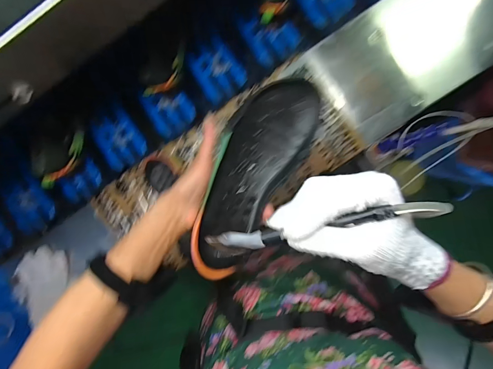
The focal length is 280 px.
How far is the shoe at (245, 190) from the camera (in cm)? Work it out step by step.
Opposite edges: (312, 83), (195, 269)
Actual span across the line of sight ~ 25.5 cm
Span in the image = sqrt((312 - 195)**2 + (269 - 83)**2) = 220 px
Depth = focal length * actual span / span in the image = 280 * 25.5 / 220 = 32.5 cm
